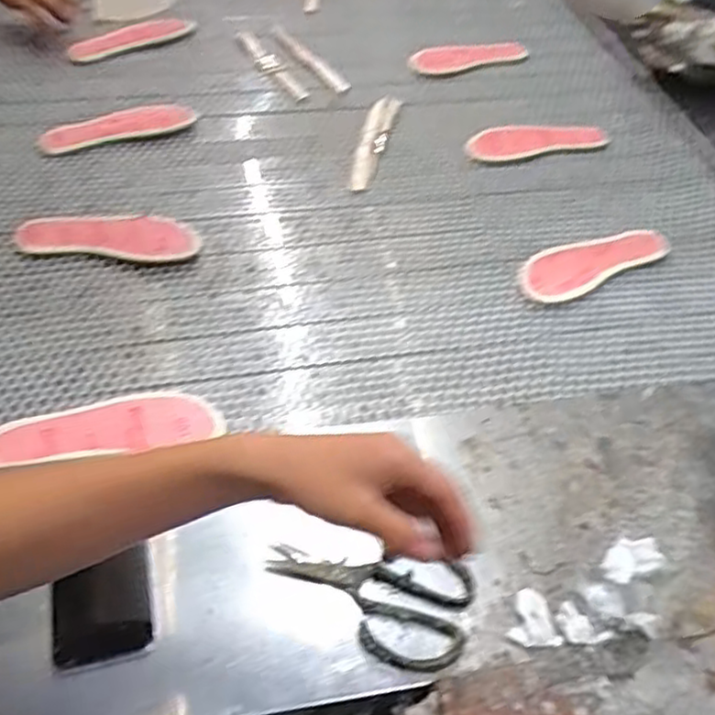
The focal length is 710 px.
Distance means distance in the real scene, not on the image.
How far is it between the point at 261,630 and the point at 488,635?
7.23 inches

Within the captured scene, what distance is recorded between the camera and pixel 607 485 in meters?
0.673

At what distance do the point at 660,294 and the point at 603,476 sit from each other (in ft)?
1.059

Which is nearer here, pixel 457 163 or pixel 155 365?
pixel 155 365

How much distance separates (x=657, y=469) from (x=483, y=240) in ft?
1.292

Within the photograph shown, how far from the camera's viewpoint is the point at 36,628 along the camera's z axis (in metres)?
0.561

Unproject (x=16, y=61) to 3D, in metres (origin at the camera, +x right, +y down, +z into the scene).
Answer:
(-0.560, -0.486, 1.161)

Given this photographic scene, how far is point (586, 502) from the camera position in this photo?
25.98 inches

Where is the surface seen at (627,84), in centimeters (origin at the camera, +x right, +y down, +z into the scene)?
(45.5, -45.9, 119.0)

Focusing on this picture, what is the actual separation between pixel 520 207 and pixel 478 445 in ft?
1.455

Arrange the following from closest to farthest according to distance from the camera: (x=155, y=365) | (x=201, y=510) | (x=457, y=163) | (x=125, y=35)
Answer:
(x=201, y=510), (x=155, y=365), (x=457, y=163), (x=125, y=35)

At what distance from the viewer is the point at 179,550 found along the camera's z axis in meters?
0.601

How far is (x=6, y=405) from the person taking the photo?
0.735m

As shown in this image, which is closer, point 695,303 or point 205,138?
point 695,303

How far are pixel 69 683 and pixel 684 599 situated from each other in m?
0.501

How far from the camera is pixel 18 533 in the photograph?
428 millimetres

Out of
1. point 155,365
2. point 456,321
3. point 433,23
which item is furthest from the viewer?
point 433,23

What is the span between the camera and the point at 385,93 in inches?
45.43

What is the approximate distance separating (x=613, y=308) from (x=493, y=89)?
494 millimetres

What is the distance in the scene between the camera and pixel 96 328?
81.4cm

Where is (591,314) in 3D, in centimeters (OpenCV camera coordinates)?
(28.7, -5.2, 86.4)

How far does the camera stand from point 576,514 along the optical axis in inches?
25.62

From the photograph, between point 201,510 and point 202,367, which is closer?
point 201,510
